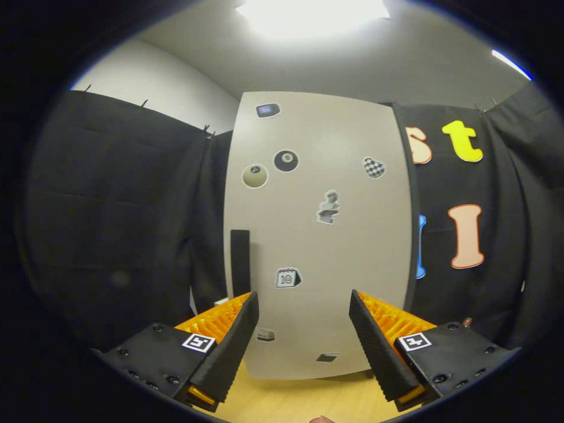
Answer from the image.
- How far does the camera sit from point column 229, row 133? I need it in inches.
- 41.5 inches
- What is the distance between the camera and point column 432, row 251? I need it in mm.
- 510 millimetres
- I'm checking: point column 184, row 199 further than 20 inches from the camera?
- yep
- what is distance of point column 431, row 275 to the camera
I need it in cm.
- 49.3 centimetres
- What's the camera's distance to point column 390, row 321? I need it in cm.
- 8.5 centimetres
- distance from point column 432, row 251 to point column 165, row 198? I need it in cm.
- 125.7 centimetres
